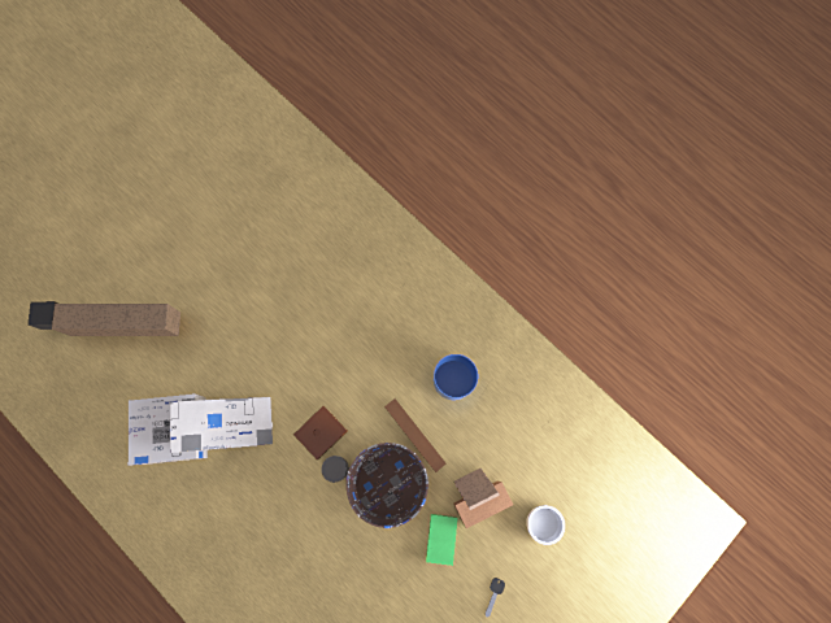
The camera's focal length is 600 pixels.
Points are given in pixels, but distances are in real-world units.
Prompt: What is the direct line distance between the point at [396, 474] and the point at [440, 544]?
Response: 11.5 cm

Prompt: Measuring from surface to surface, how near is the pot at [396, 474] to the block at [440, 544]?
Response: 2.4 cm

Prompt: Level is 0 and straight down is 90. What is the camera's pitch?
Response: 76°

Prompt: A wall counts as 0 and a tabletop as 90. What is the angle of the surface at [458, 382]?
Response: 90°

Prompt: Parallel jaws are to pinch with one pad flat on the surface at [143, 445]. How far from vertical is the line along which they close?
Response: 0°

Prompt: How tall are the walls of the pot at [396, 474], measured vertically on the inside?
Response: 7.0 cm

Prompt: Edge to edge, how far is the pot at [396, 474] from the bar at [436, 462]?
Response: 1.2 cm

